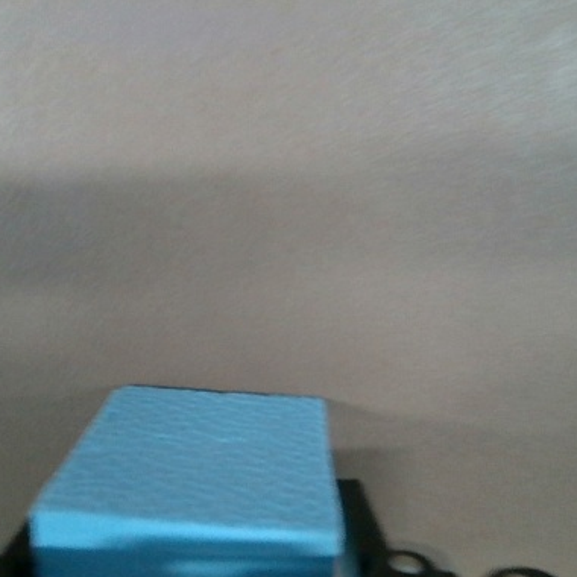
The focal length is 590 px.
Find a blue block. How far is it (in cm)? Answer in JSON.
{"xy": [187, 532], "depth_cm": 11.3}
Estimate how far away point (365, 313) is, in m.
0.162
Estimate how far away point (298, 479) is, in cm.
13.0
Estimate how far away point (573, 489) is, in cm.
17.0
